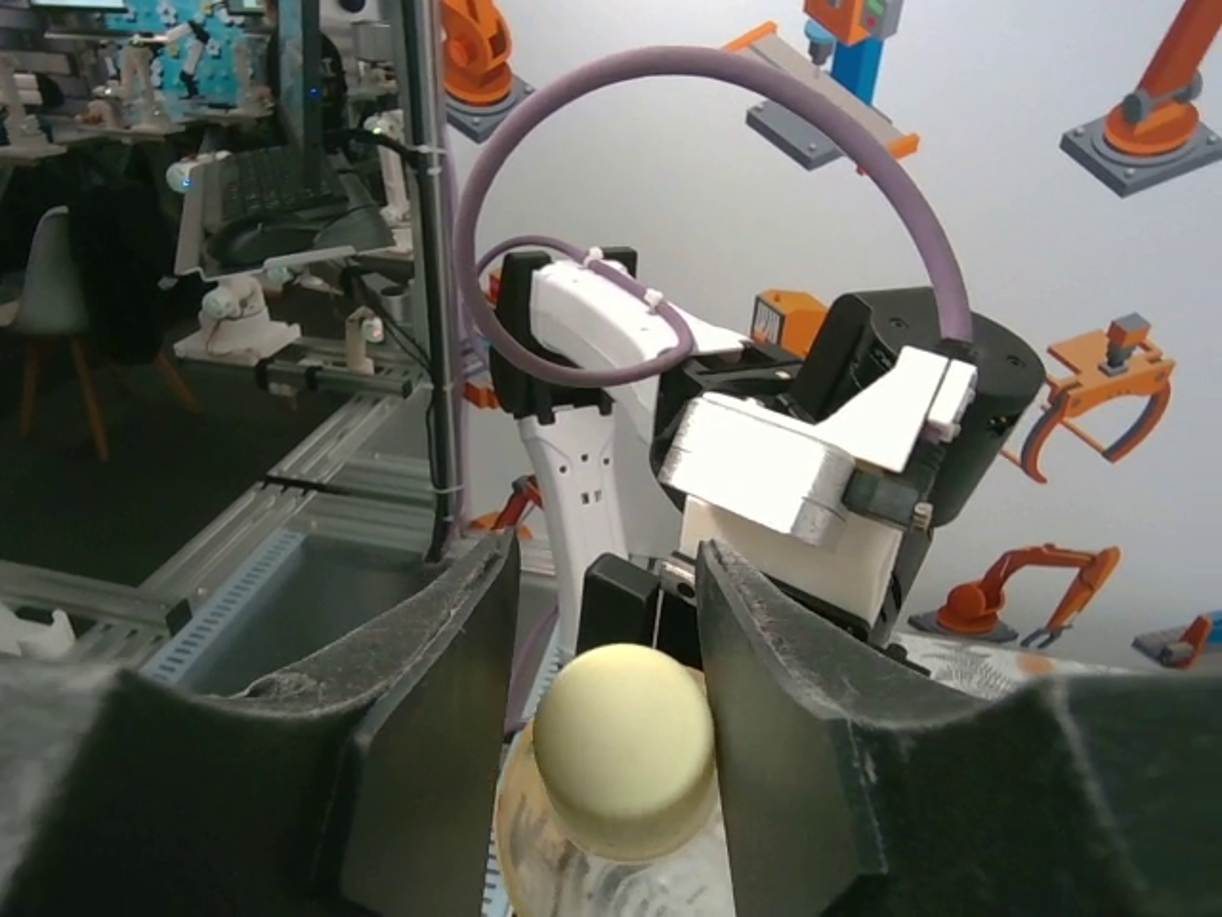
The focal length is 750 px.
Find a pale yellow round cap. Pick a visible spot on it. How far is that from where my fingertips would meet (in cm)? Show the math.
Where the fingertips would meet: at (605, 552), depth ≈ 14.9 cm
Pale yellow round cap: at (625, 759), depth ≈ 11.4 cm
Ahead = object depth − fingertip depth = 11.4 − 14.9 = -3.5 cm
Right of the fingertips ≈ 0.3 cm
Down from the fingertips ≈ 2.7 cm
Total distance = √(ahead² + right² + down²) = √((-3.5)² + 0.3² + 2.7²) = 4.4 cm
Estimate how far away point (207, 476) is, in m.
2.433
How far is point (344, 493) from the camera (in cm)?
100.5
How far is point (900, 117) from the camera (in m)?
0.642
